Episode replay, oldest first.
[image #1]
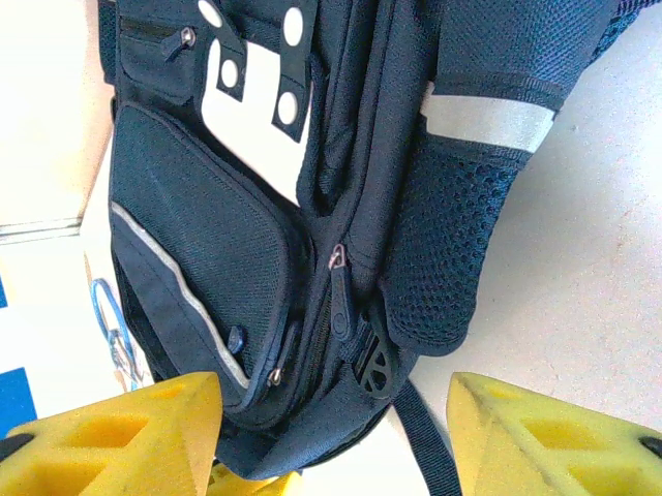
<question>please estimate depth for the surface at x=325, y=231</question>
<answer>18.2 centimeters</answer>
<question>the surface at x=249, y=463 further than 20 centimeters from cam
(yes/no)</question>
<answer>yes</answer>
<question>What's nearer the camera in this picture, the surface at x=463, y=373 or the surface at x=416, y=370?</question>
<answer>the surface at x=463, y=373</answer>
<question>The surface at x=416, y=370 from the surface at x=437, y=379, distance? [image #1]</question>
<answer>1.4 centimeters</answer>
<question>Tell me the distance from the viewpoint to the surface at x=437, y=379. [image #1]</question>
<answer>22.0 centimeters</answer>
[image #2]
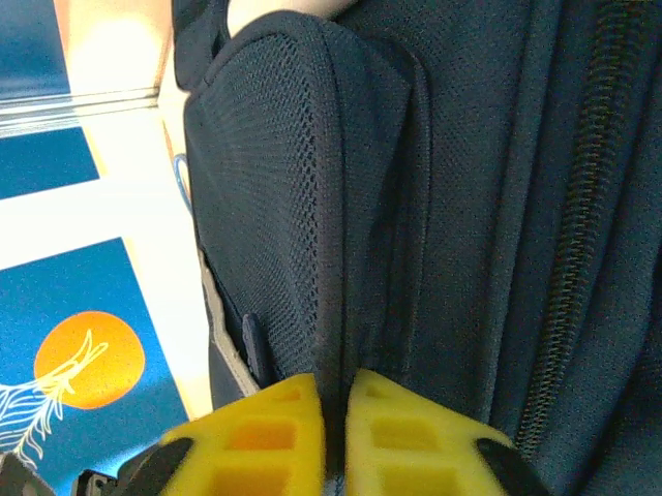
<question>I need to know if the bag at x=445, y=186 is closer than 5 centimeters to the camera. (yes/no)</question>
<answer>no</answer>
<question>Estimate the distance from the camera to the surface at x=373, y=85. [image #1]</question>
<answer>14.2 centimeters</answer>
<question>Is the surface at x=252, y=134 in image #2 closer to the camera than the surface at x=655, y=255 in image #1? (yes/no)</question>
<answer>yes</answer>
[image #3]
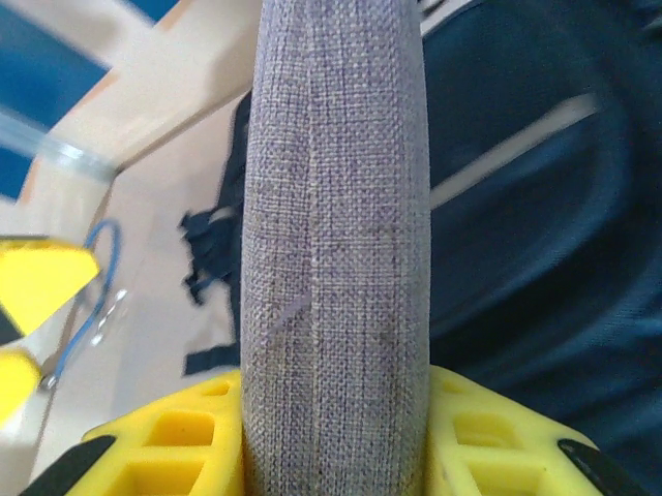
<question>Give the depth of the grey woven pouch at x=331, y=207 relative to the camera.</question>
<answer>6.1 centimeters</answer>
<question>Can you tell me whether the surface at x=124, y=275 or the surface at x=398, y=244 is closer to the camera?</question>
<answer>the surface at x=398, y=244</answer>
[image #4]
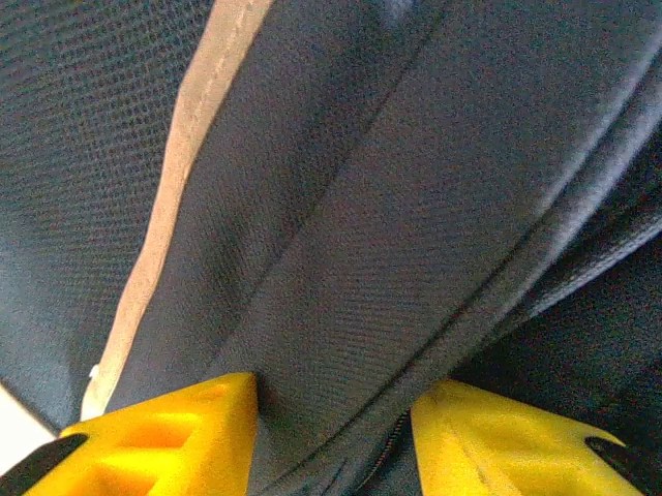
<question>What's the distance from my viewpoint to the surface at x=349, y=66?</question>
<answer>7.0 centimeters</answer>
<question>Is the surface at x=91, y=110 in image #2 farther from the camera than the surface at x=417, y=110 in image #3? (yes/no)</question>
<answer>yes</answer>
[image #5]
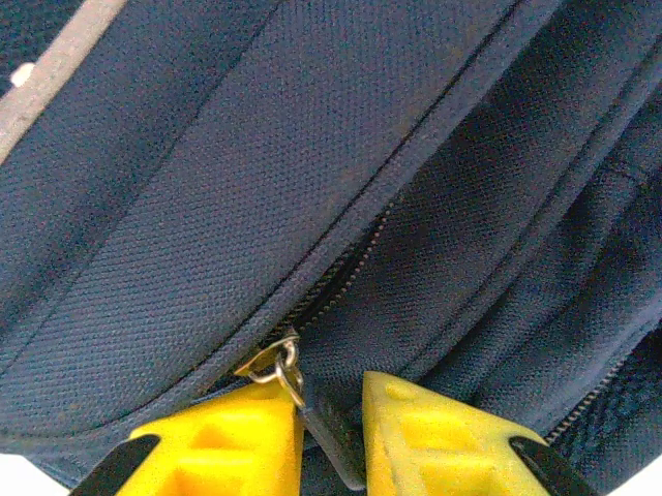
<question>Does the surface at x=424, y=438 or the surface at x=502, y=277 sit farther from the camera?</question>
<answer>the surface at x=502, y=277</answer>
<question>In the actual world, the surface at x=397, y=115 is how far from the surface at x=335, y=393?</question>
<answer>6.3 centimeters</answer>
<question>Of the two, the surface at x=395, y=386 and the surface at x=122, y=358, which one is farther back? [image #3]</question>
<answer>the surface at x=122, y=358</answer>
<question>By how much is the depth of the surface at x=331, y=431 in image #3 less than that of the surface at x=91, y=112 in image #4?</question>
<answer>2.9 centimeters</answer>
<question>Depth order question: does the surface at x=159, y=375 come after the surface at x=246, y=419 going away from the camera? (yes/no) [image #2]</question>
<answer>yes</answer>
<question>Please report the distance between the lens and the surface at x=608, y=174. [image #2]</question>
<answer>9.2 centimeters</answer>
